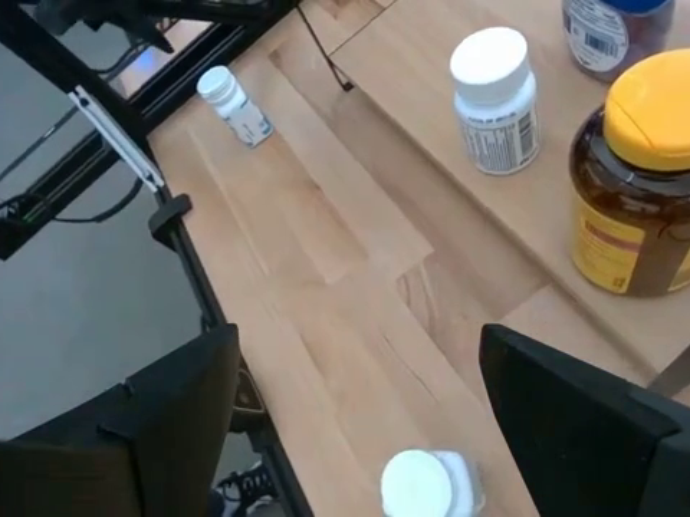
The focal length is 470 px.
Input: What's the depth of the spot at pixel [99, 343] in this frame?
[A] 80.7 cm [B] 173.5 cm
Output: [B] 173.5 cm
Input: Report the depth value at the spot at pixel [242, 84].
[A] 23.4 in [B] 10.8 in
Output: [A] 23.4 in
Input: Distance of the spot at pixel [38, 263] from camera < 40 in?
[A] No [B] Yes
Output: [A] No
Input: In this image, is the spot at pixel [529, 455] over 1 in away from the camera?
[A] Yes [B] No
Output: [A] Yes
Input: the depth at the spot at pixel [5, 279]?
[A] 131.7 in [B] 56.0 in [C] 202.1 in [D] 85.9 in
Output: [D] 85.9 in
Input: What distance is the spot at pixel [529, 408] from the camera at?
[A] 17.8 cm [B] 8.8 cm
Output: [B] 8.8 cm
